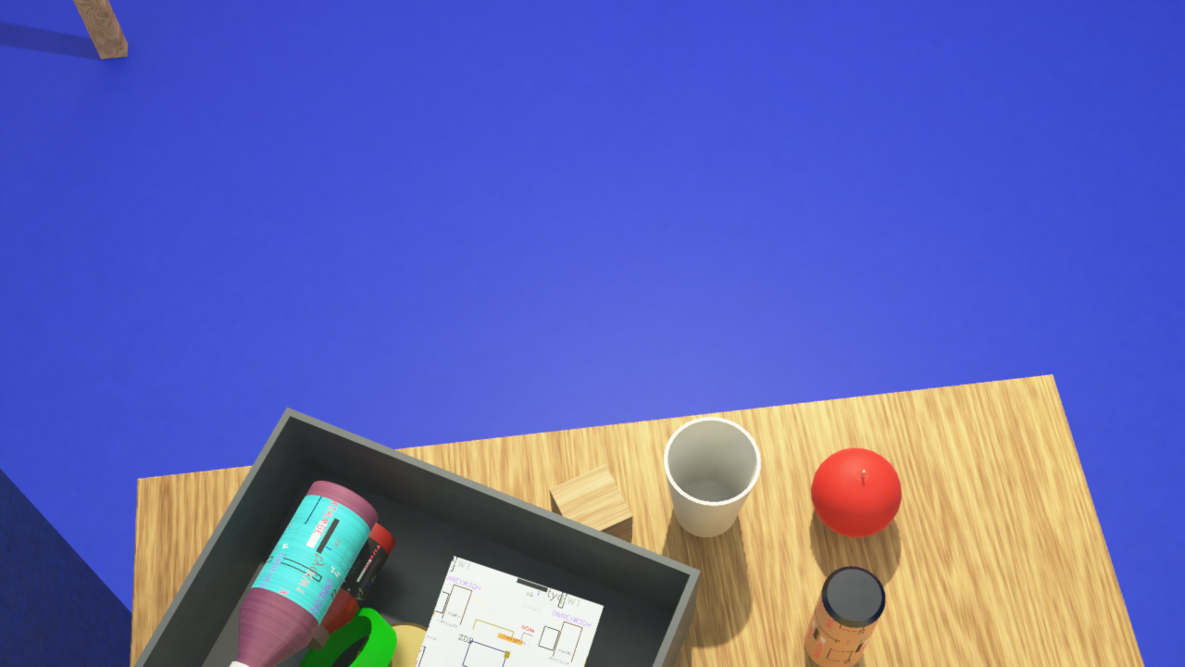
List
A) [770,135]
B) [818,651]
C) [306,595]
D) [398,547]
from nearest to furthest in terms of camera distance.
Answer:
[306,595], [818,651], [398,547], [770,135]

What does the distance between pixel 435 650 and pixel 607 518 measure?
20.8 centimetres

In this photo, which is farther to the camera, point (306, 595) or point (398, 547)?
point (398, 547)

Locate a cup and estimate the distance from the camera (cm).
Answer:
[710, 473], 137.1 cm

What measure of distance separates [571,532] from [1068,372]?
4.612 ft

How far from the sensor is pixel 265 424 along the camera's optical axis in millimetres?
2362

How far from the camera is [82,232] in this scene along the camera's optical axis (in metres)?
2.556

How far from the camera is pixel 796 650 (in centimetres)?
130.2

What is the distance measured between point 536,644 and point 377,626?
0.471 feet

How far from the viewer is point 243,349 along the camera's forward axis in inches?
95.76

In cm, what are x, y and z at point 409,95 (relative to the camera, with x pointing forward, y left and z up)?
(269.7, 34.4, 44.7)

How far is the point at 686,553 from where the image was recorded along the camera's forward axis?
134.9 centimetres

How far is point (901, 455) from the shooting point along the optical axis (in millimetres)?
1396

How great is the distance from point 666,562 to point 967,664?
304mm

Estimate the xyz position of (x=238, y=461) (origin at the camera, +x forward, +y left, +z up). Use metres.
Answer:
(2.330, 0.575, -0.208)

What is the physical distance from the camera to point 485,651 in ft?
3.913

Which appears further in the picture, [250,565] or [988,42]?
[988,42]

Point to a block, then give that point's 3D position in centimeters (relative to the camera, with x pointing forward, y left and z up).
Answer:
(593,503), at (131.4, -0.1, -15.6)

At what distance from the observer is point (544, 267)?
2505 mm
